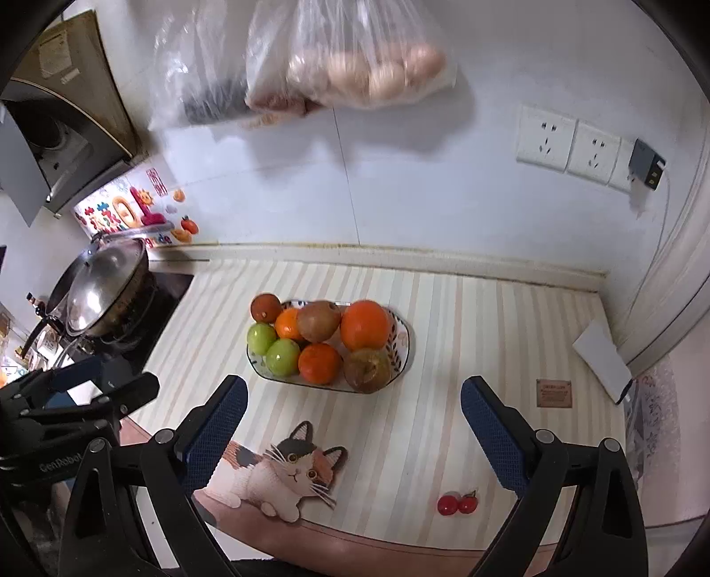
> So how far away from us is the spot at pixel x=469, y=160 in this picture?
343 mm.
> Now find how far the spot at pixel x=469, y=160 is from the spot at pixel x=526, y=129.
104 mm.
> I want to know how far the spot at pixel x=526, y=129 is from the camera.
269 mm.
